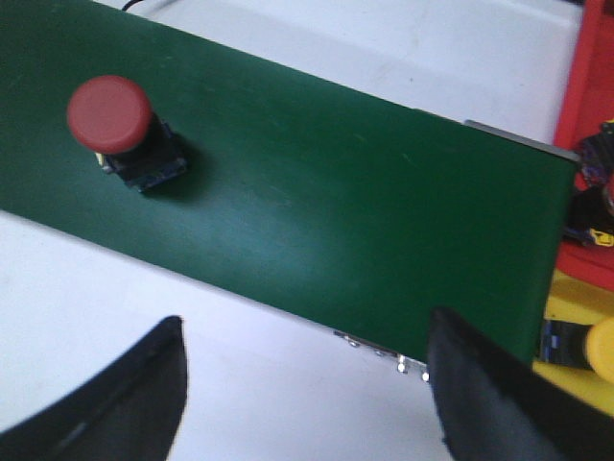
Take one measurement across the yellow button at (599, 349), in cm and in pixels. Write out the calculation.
True span ≈ 2.9 cm
Opposite edges: (599, 323), (599, 375)
Span in pixels = 375 - 323 = 52 px
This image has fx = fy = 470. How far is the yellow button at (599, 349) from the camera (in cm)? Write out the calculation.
Distance from the camera = focal length · true span / span in pixels = 470 · 2.9 / 52 = 26.2 cm
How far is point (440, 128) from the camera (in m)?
0.30
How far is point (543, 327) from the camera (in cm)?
32.9
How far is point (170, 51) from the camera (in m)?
0.31
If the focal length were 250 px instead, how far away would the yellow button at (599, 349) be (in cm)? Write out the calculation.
Distance from the camera = focal length · true span / span in pixels = 250 · 2.9 / 52 = 13.9 cm
